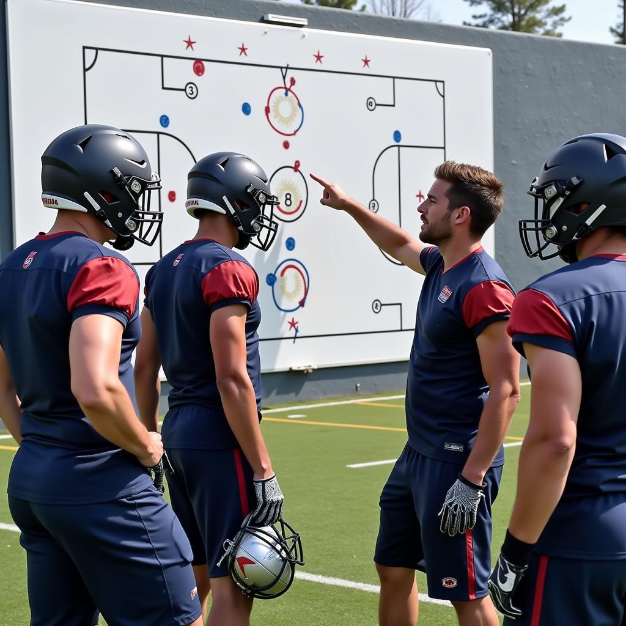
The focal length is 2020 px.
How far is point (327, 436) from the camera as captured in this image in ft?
69.1

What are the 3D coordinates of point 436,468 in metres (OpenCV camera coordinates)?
(0.49, 0.62, 8.04)

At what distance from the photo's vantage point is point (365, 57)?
27.7 meters

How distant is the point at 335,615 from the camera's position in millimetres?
10156

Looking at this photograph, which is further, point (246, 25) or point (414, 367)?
point (246, 25)

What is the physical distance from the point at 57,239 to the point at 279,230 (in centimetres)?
1975

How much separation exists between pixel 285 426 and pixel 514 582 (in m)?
17.0

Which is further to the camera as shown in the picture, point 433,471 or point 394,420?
point 394,420

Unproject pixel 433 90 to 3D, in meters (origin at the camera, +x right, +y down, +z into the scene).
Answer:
(1.73, -3.20, 29.08)

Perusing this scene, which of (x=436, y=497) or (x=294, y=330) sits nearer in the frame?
(x=436, y=497)

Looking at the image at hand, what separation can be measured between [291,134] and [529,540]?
21.1 metres

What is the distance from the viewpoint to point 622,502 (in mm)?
5680

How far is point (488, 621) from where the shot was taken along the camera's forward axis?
25.9ft

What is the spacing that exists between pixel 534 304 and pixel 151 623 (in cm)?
170

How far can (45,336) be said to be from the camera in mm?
6281

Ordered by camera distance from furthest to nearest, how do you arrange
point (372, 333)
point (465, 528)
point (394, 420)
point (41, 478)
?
point (372, 333) > point (394, 420) > point (465, 528) > point (41, 478)

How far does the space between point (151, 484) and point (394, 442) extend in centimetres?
1376

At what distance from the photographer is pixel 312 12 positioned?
2716 cm

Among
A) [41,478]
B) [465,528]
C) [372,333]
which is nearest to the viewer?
[41,478]

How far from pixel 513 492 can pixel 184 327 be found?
733 cm

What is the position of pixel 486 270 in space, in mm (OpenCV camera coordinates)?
(697, -170, 8117)

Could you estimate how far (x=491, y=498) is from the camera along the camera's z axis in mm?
8148

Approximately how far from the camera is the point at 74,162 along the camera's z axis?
675 cm
